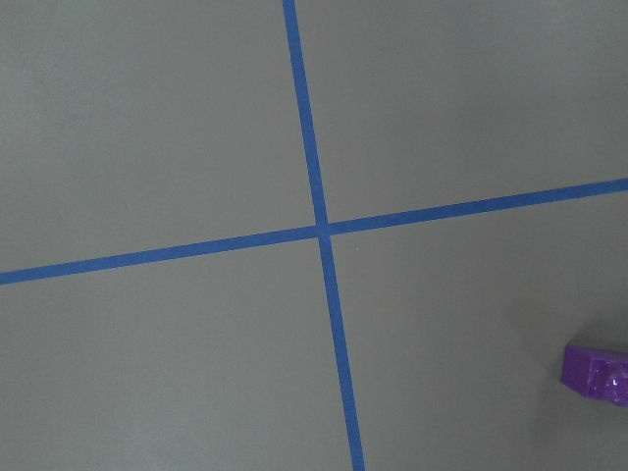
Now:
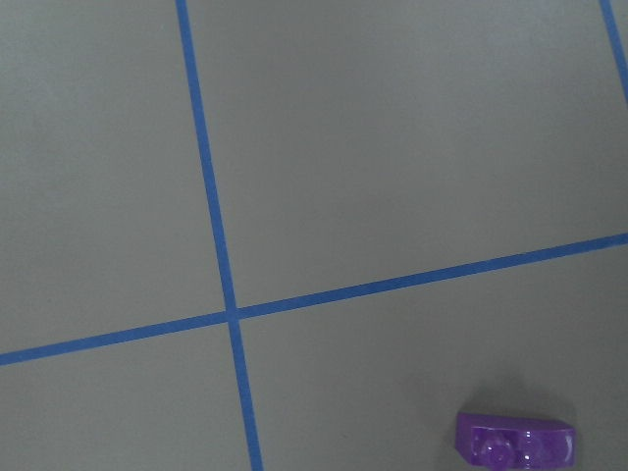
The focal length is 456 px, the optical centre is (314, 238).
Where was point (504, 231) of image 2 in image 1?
out of view
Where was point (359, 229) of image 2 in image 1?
[469, 139]
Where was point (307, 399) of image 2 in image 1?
[402, 323]
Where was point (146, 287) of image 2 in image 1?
[230, 196]
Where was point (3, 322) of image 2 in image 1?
[76, 228]
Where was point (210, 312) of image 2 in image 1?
[299, 226]
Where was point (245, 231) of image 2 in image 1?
[340, 137]
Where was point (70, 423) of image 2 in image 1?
[149, 336]
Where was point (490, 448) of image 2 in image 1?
[614, 381]
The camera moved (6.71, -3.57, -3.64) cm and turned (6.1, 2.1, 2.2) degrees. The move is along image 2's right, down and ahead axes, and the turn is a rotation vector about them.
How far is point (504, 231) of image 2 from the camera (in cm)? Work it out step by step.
Same point in image 1: out of view, so can't triangulate
Depth ≈ 41.5 cm
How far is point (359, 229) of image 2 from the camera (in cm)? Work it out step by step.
Same point in image 1: (469, 139)
Lens distortion: small
Corrected for the turn = (469, 139) rotated by (-6.1, -2.1, -2.2) degrees = (445, 184)
Shift in x = 445 − 359 = 86 px
Pixels from centre = 445 − 314 = 131 px
Depth = (focal length × move right − pixels from centre × move ahead) ÷ shift = (456 × 6.71 − 131 × (-3.64)) ÷ 86 = (3059.76 − (-476.84)) ÷ 86 = 3536.6 ÷ 86 = 41.1 cm
